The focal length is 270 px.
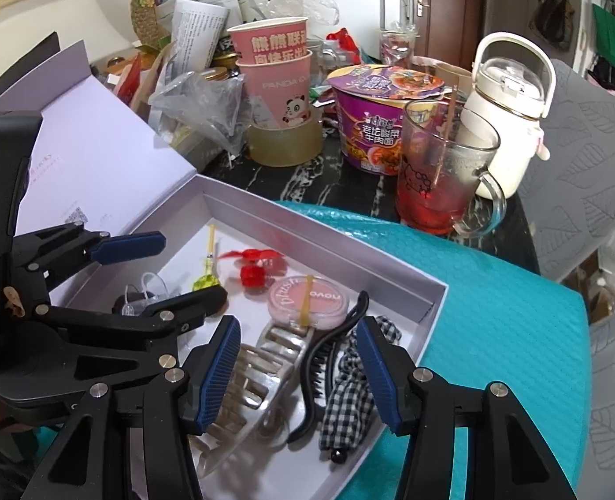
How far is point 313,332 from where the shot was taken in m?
0.162

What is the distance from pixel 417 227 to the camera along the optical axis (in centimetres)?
24.6

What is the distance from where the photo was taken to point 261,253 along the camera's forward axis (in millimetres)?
206

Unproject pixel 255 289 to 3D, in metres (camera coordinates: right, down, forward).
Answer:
(-0.041, 0.031, 0.210)

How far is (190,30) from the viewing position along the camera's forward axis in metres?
0.267

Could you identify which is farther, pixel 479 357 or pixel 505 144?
pixel 505 144

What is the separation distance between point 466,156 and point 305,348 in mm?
171

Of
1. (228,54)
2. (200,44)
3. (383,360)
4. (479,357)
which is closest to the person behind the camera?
(383,360)

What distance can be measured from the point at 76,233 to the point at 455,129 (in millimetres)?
325

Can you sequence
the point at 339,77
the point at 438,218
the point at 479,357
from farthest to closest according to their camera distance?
the point at 339,77
the point at 438,218
the point at 479,357

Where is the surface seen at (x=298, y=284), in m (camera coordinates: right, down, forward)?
(-0.006, 0.024, 0.186)

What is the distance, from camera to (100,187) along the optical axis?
179mm

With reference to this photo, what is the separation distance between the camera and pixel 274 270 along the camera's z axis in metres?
0.207

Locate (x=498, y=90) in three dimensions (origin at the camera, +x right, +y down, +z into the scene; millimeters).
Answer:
(186, -153, 179)

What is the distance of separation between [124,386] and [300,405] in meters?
0.119

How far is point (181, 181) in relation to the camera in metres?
0.212

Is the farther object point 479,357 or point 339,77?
point 339,77

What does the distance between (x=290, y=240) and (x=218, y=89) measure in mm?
166

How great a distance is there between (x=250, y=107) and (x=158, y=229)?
6.37 inches

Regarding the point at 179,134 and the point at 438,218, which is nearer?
the point at 438,218

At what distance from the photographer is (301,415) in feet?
0.499

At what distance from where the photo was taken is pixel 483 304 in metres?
0.184

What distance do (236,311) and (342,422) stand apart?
0.117m
